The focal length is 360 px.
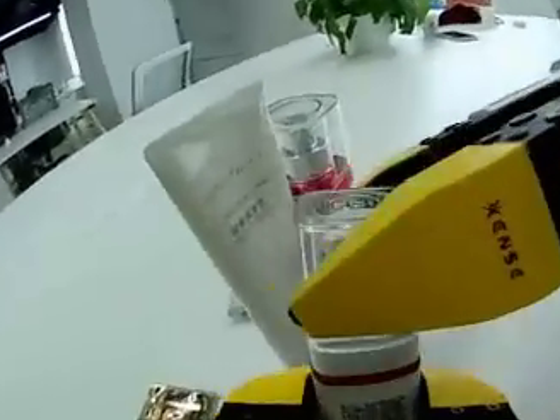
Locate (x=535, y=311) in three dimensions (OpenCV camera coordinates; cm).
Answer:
(18.0, 7.6, 20.5)

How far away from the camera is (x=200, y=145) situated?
0.417 feet

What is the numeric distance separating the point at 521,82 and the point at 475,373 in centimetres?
62.0

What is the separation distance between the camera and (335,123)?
177 millimetres

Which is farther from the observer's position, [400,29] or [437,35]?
[437,35]

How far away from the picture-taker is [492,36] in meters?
0.930

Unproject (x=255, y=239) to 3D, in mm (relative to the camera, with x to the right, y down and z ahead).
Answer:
(-10, 12, 150)

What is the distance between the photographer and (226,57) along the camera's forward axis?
10.412ft

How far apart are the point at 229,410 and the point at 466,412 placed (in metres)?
0.061

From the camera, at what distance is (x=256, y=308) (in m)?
0.165

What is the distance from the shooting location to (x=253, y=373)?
24.6cm

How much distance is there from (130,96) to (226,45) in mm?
1049

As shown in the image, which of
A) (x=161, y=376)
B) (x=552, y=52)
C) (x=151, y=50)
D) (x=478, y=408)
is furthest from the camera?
(x=151, y=50)

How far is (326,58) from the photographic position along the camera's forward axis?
1014mm

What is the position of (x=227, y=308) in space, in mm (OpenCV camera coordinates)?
(-48, 85, 308)

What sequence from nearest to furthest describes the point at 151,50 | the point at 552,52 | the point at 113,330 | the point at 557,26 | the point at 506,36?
the point at 113,330, the point at 552,52, the point at 506,36, the point at 557,26, the point at 151,50

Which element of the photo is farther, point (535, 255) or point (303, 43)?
point (303, 43)

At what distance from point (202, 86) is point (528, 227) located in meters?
1.211

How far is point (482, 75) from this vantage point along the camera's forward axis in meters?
0.626

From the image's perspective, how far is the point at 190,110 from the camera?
904mm

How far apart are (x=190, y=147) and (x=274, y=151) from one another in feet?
0.143

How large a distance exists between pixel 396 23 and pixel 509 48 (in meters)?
0.344

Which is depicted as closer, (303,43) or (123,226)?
(123,226)
